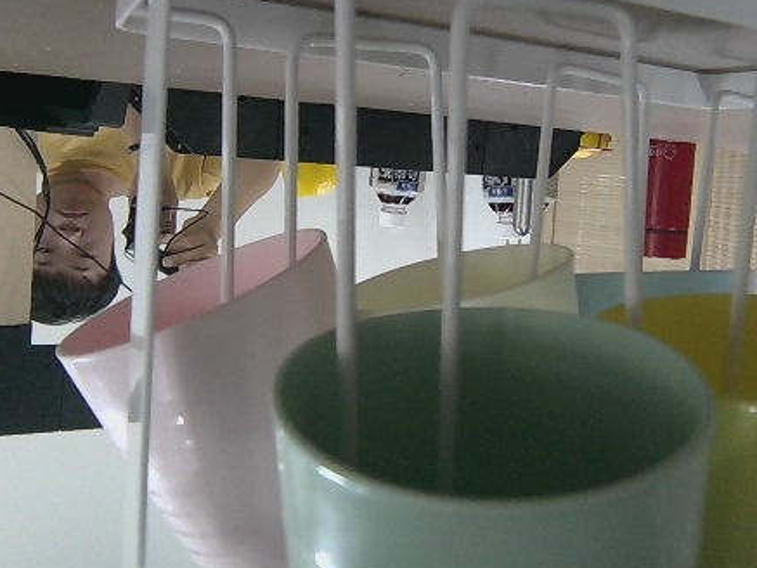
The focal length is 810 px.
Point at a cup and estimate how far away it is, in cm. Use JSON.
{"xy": [584, 421], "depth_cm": 15.6}
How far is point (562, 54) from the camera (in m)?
0.280
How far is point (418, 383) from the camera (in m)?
0.162
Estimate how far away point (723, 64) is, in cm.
29.5
